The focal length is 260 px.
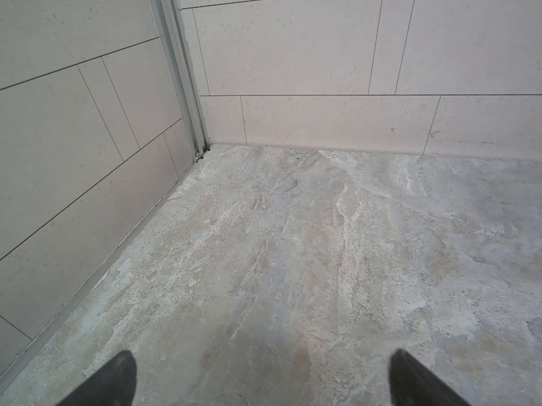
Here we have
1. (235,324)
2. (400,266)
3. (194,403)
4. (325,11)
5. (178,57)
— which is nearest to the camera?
(194,403)

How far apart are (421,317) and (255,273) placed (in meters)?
0.149

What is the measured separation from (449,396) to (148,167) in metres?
0.437

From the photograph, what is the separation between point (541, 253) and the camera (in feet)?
0.837

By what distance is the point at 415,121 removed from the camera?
1.346 feet

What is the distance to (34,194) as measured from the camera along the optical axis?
0.267 m

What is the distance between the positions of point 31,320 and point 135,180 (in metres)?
0.203

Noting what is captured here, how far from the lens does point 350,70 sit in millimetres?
396

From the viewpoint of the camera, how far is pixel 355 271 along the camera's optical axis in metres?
0.255

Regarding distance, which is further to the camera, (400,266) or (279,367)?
(400,266)

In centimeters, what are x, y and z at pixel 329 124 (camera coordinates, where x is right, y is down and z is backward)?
(9.7, -12.2, -44.7)

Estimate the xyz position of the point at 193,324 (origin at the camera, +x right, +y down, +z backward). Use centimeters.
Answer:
(-7.0, 10.2, -22.5)

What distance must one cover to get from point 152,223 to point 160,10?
301 millimetres

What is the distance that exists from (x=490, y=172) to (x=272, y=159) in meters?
0.298

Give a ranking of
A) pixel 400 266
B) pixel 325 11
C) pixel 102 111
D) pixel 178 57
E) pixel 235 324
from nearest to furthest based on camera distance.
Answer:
pixel 235 324
pixel 400 266
pixel 102 111
pixel 325 11
pixel 178 57

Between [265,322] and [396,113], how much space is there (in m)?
0.353

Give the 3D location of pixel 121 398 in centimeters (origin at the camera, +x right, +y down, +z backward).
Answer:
(-4.8, 5.9, -7.9)

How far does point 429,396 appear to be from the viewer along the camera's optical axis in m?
0.070

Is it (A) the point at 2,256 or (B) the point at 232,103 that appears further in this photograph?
(B) the point at 232,103

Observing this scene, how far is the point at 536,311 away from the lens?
21.5cm

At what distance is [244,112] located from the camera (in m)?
0.476

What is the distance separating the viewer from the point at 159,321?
9.05 inches

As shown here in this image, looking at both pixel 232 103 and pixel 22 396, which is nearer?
pixel 22 396
